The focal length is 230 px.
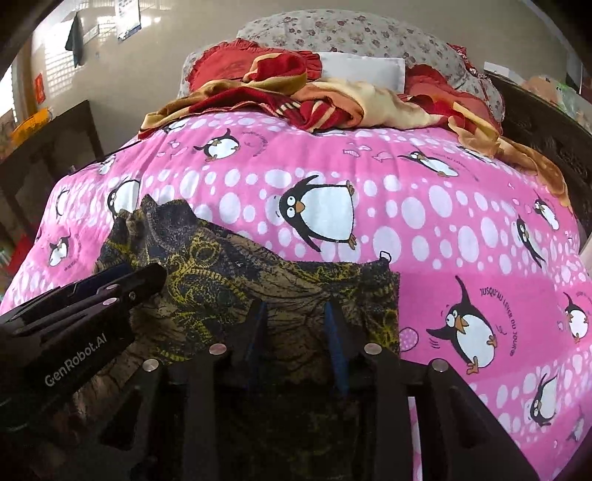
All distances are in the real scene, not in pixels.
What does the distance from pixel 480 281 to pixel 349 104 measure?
0.680 ft

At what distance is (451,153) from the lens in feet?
0.585

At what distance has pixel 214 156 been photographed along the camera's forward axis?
0.568ft

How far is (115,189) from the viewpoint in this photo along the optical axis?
171 mm

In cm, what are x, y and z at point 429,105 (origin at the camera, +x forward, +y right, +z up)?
(27.6, 22.1, 23.9)

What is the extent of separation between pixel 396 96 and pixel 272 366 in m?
0.350

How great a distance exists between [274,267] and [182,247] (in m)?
0.060

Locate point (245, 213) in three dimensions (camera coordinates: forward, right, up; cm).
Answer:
(14.8, -3.5, 2.4)

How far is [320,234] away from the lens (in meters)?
0.140

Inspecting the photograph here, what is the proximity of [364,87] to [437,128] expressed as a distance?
0.418 feet

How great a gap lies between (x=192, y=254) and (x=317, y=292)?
77mm

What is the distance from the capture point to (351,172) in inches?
5.96

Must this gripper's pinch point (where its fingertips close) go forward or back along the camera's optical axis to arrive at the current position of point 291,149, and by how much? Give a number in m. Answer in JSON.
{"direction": "forward", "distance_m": 0.044}

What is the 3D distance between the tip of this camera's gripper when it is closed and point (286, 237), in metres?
0.046

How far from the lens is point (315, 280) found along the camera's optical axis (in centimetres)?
11.5

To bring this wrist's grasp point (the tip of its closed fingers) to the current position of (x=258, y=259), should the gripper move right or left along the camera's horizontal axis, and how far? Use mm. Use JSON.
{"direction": "left", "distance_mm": 22}

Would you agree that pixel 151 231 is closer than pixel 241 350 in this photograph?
No

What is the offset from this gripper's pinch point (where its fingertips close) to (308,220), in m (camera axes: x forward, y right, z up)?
(0.013, 0.006, 0.054)

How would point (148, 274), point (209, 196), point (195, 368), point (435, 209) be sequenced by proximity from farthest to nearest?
point (209, 196)
point (435, 209)
point (148, 274)
point (195, 368)

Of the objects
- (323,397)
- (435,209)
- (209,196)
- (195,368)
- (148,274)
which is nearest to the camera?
(195,368)

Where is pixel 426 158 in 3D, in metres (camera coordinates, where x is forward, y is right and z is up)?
(0.163, 0.112, 0.078)

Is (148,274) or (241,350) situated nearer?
(241,350)

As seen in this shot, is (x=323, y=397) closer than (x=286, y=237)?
Yes

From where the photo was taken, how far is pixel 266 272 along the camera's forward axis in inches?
4.78

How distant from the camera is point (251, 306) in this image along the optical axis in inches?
4.24

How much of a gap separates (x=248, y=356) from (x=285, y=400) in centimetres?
3.6

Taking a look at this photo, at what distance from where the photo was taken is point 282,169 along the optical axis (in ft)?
0.513
